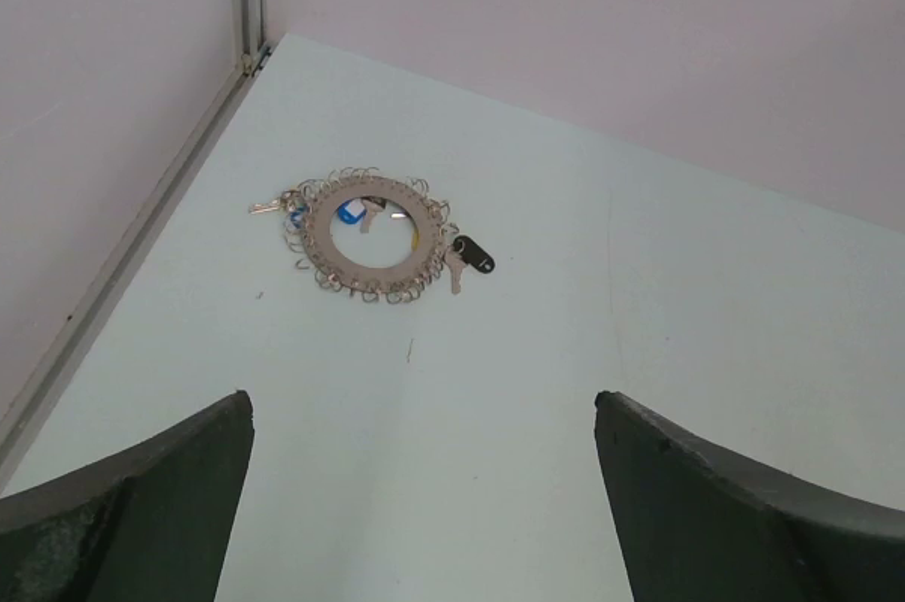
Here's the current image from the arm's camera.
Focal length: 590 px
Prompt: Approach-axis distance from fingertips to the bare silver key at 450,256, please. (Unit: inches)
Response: 13.8 inches

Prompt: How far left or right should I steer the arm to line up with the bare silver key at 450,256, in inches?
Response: 1.0 inches to the right

